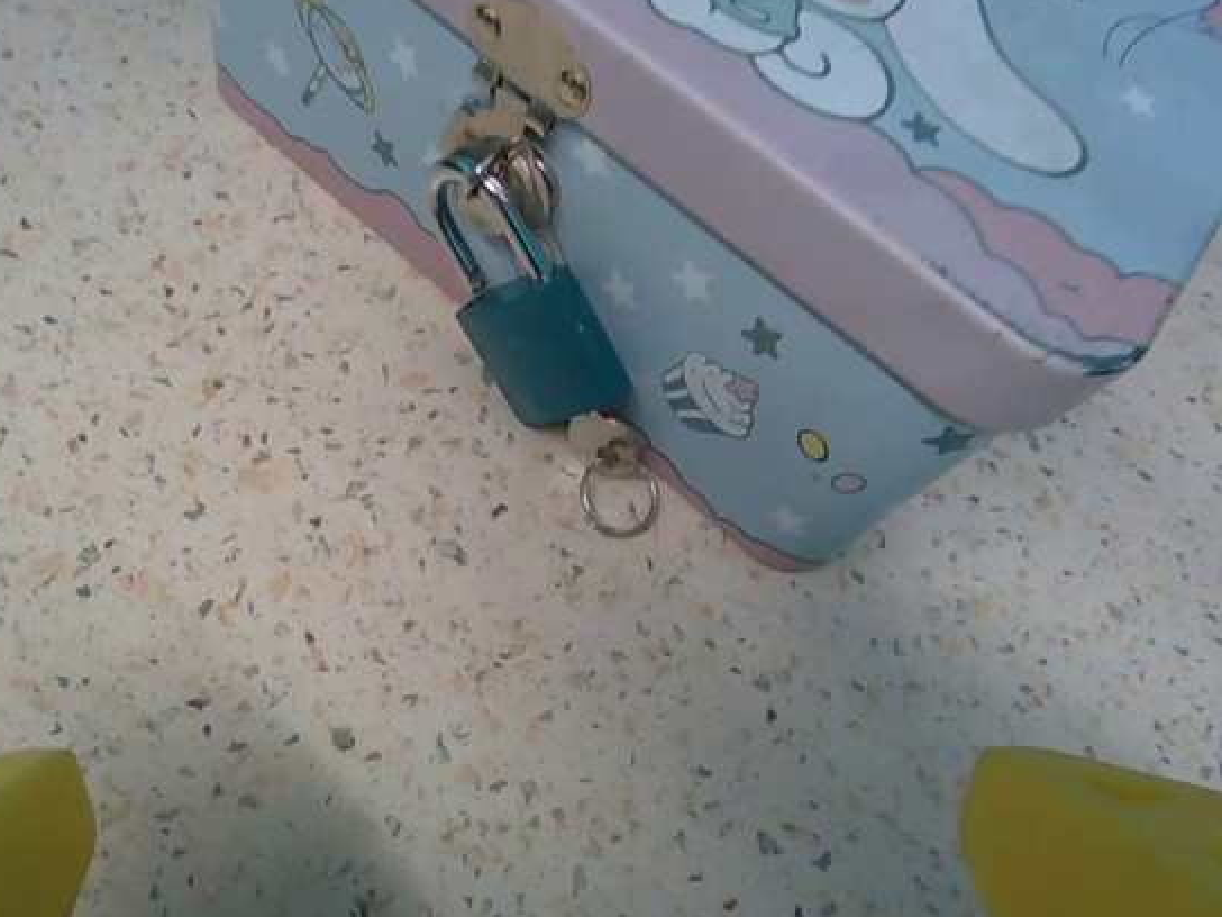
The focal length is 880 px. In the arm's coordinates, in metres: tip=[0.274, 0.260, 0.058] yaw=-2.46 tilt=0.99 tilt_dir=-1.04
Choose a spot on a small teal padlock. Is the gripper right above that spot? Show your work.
Small teal padlock: at (537, 349)
Where the gripper would land: (456, 846)
Offset right in the image ≈ 0.008 m
Offset up in the image ≈ 0.076 m
Image right, in the arm's axes = (cos(yaw), sin(yaw)) = (cos(-2.46), sin(-2.46)) = (-0.777, -0.630)
Image up, in the arm's axes = (-sin(yaw), cos(yaw)) = (0.630, -0.777)
Move = offset right × image right + offset up × image up = 0.008 × (-0.777, -0.630) + 0.076 × (0.630, -0.777) = (0.042, -0.064) m
Target = tip + move = (0.274, 0.260) + (0.042, -0.064) = (0.316, 0.196) m
Distance to move = √(0.042² + (-0.064)²) = 0.077 m
Lined up (within 0.02 m)? 0.077 ≥ 0.02, so no
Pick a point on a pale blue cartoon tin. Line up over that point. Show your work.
Pale blue cartoon tin: at (843, 210)
Where the gripper would land: (456, 846)
Offset right in the image ≈ 0.033 m
Offset up in the image ≈ 0.063 m
Image right, in the arm's axes = (cos(yaw), sin(yaw)) = (cos(-2.46), sin(-2.46)) = (-0.777, -0.630)
Image up, in the arm's axes = (-sin(yaw), cos(yaw)) = (0.630, -0.777)
Move = offset right × image right + offset up × image up = 0.033 × (-0.777, -0.630) + 0.063 × (0.630, -0.777) = (0.014, -0.070) m
Target = tip + move = (0.274, 0.260) + (0.014, -0.070) = (0.288, 0.190) m
Distance to move = √(0.014² + (-0.070)²) = 0.071 m
Already lined up (within 0.02 m)? 0.071 ≥ 0.02, so no
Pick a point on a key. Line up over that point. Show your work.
Key: at (603, 459)
Where the gripper would land: (456, 846)
Offset right in the image ≈ 0.025 m
Offset up in the image ≈ 0.067 m
Image right, in the arm's axes = (cos(yaw), sin(yaw)) = (cos(-2.46), sin(-2.46)) = (-0.777, -0.630)
Image up, in the arm's axes = (-sin(yaw), cos(yaw)) = (0.630, -0.777)
Move = offset right × image right + offset up × image up = 0.025 × (-0.777, -0.630) + 0.067 × (0.630, -0.777) = (0.023, -0.068) m
Target = tip + move = (0.274, 0.260) + (0.023, -0.068) = (0.297, 0.192) m
Distance to move = √(0.023² + (-0.068)²) = 0.072 m
Already lined up (within 0.02 m)? 0.072 ≥ 0.02, so no
